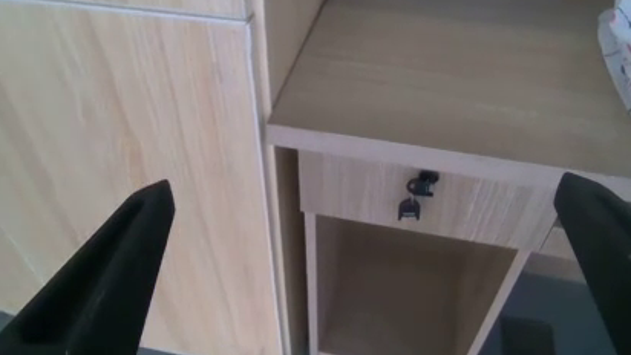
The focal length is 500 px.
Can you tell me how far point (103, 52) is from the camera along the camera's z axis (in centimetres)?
50.0

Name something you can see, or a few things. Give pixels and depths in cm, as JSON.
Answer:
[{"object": "small drawer", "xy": [415, 199], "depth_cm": 54.5}]

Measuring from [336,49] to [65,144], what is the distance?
347mm

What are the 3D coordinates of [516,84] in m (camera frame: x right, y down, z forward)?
(0.228, -0.103, 0.570)

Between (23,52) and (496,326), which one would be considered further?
(496,326)

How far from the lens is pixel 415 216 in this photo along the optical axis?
552 mm

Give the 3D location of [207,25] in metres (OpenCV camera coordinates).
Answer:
(-0.096, -0.135, 0.456)

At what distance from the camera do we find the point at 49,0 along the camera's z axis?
472 millimetres

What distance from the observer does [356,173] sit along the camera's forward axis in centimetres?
55.4

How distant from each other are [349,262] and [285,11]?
667 millimetres

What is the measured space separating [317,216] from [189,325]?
0.38 m

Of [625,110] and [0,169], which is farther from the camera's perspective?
[0,169]

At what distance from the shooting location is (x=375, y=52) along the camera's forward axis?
24.11 inches

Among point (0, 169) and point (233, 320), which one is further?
point (233, 320)

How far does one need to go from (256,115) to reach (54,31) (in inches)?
8.30

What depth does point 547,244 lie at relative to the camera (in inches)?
22.48

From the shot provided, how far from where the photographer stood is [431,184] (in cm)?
53.1

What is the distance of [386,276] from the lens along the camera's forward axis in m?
1.05
